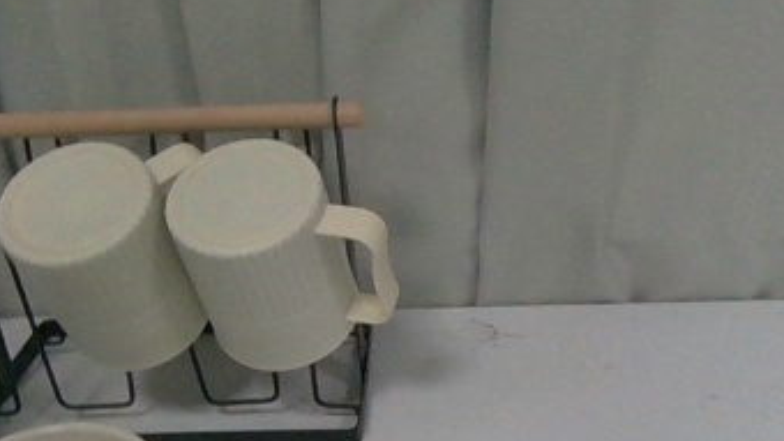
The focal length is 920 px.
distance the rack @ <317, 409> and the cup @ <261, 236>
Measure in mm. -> I get 152 mm.
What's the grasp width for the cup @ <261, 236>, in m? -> It measures about 0.087 m.
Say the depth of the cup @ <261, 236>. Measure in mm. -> Somewhere near 414 mm.
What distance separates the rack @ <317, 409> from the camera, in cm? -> I'd estimate 53.5 cm.
